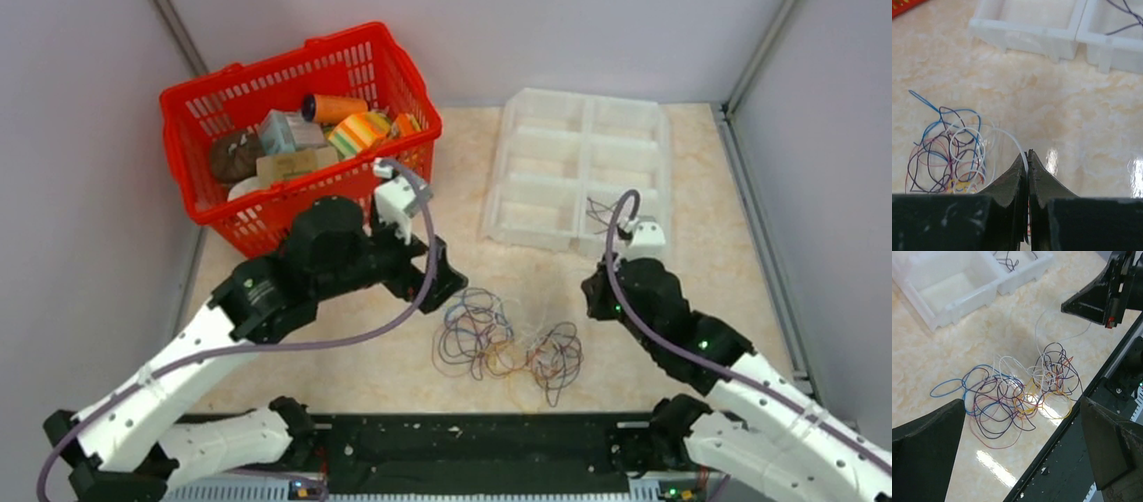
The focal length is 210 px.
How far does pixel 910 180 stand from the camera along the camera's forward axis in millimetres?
360

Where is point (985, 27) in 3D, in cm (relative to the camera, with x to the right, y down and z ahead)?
(-4.1, -12.5, 26.6)

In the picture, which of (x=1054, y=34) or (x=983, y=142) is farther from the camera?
(x=983, y=142)

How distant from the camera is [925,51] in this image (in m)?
0.40

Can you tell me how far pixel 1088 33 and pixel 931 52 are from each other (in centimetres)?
29.6

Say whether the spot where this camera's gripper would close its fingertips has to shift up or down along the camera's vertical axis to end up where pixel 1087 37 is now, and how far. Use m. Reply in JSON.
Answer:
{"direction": "up", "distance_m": 0.116}

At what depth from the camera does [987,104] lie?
1.092 feet

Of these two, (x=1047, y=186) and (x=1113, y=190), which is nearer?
(x=1047, y=186)

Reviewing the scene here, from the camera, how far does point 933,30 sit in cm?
39.7

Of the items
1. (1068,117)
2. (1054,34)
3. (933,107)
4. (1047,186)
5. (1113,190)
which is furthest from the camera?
(933,107)

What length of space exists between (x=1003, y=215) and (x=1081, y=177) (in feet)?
0.81

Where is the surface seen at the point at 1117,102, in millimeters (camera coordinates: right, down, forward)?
(135, -31, 267)

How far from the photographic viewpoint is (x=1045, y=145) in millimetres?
291

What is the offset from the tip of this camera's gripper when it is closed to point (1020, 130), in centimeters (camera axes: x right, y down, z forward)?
(-0.3, -1.4, 15.8)

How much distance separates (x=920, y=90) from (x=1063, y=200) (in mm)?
403

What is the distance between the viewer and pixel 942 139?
0.35 metres

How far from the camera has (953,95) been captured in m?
0.36

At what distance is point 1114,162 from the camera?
0.26 metres

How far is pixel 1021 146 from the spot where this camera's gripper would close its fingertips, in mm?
154

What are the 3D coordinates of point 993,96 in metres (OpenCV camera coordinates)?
(-0.037, -0.047, 0.332)

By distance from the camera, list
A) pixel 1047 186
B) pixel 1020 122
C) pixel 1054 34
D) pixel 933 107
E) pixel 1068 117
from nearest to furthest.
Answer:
pixel 1047 186 → pixel 1054 34 → pixel 1068 117 → pixel 1020 122 → pixel 933 107

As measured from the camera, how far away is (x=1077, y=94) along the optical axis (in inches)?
11.31

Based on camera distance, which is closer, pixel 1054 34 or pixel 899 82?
pixel 1054 34

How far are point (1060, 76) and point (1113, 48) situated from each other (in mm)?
93

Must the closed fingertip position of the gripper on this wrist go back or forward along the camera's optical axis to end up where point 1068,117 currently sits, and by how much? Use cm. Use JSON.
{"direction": "forward", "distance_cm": 13.7}

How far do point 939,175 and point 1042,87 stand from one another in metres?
0.22

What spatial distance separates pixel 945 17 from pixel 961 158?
265mm
